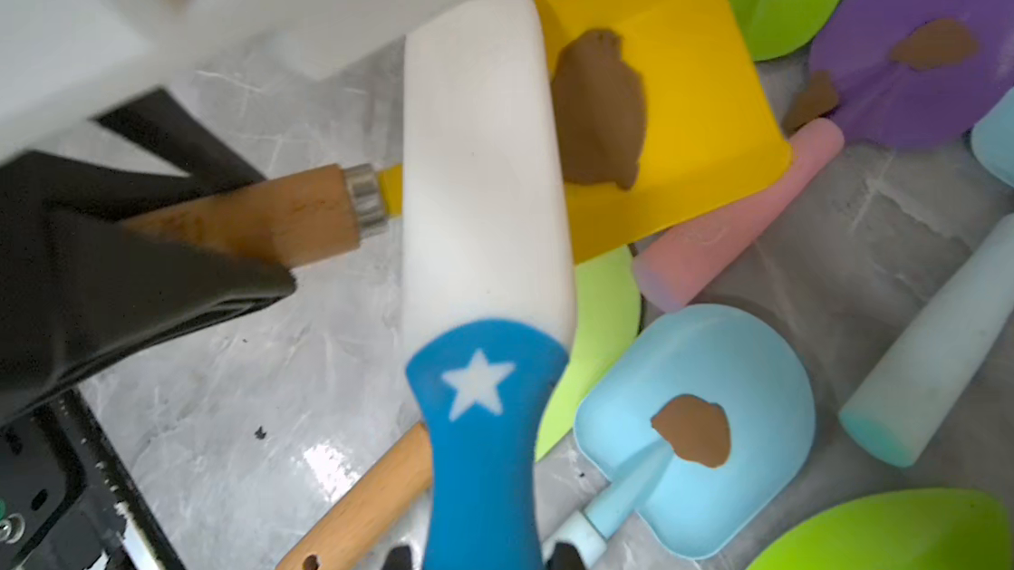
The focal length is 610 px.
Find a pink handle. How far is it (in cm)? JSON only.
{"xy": [704, 245], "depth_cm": 23.4}
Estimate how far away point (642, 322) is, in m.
0.266
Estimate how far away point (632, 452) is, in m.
0.251
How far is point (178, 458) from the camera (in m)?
0.304
